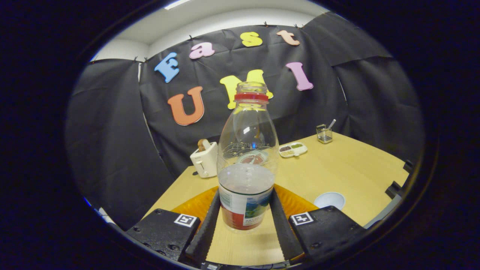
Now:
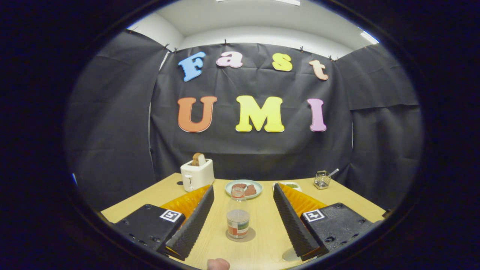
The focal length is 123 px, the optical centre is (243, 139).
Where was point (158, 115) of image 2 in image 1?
[154, 120]
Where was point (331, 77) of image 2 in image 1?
[303, 41]
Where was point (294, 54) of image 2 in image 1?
[260, 29]
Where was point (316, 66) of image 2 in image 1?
[285, 35]
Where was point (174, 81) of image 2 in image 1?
[157, 86]
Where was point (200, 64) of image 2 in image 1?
[175, 63]
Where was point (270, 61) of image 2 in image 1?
[240, 41]
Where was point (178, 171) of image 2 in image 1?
[190, 162]
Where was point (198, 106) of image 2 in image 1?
[187, 99]
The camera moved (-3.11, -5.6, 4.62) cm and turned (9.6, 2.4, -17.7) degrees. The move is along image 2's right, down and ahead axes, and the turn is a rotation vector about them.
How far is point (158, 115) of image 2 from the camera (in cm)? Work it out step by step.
In image 1: (154, 120)
Lens distortion: too large to triangulate
Estimated depth ≈ 79.7 cm
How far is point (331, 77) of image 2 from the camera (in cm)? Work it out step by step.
In image 1: (303, 41)
Lens distortion: too large to triangulate
Estimated depth ≈ 88.2 cm
